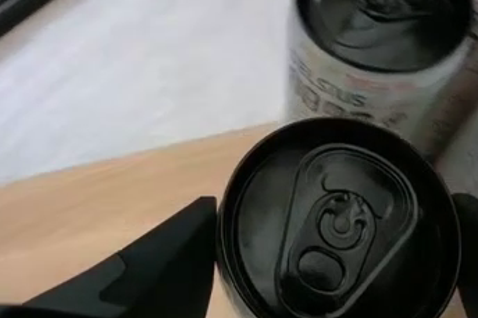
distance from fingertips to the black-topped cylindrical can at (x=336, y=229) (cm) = 1.2
